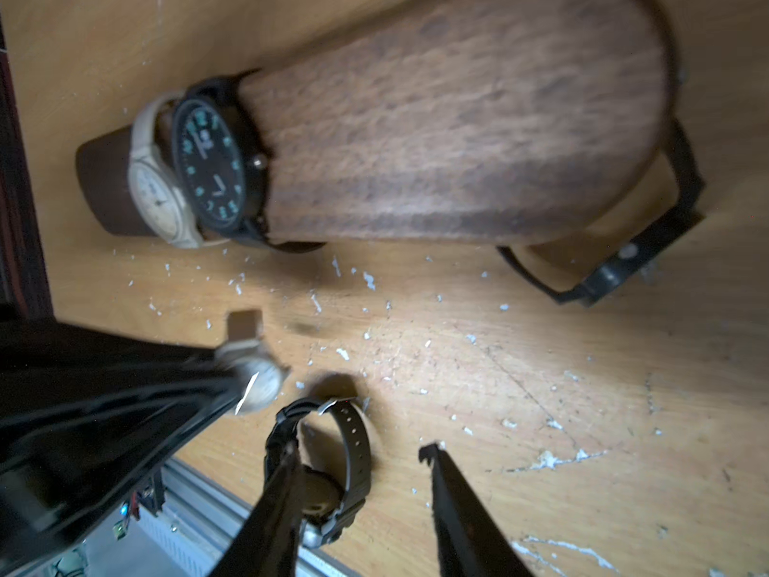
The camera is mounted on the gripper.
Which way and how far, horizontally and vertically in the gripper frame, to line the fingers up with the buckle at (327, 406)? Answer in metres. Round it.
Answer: left by 0.02 metres; down by 0.05 metres
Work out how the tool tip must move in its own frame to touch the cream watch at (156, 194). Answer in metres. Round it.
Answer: left by 0.08 metres; up by 0.06 metres; forward by 0.07 metres
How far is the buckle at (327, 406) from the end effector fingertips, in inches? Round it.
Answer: 4 inches
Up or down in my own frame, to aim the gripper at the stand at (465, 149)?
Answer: up
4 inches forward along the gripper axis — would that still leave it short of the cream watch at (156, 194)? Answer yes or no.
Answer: no
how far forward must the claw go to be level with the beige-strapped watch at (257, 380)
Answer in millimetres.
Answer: 43 millimetres
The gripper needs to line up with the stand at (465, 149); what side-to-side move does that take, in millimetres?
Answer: right by 23 millimetres
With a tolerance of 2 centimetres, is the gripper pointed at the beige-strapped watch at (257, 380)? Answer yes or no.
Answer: no
